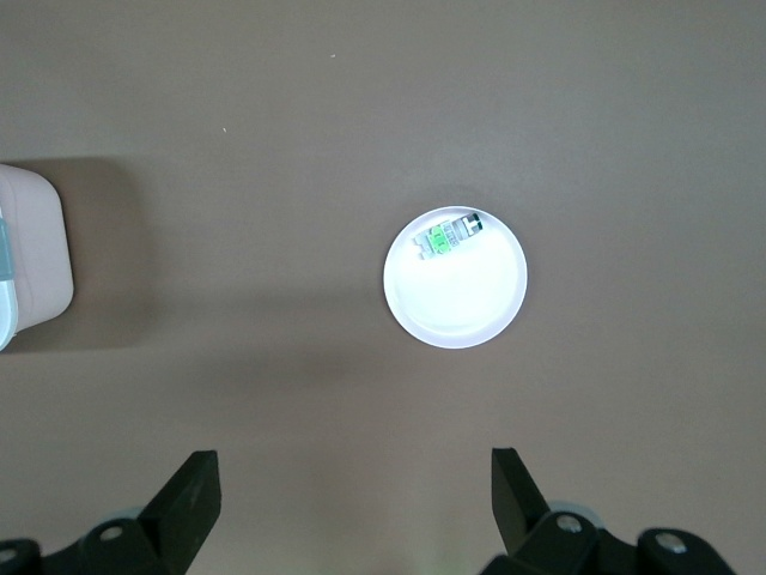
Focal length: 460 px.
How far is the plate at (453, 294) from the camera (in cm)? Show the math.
Physical span: about 18.3 cm
Edge pixels: (383, 277), (526, 277)
Apparent span = 526 - 383 = 143 px
Distance from the camera = focal length * physical span / apparent span = 460 * 18.3 / 143 = 58.9 cm
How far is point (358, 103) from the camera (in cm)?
58.3
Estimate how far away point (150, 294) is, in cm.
62.7
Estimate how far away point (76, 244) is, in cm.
62.0
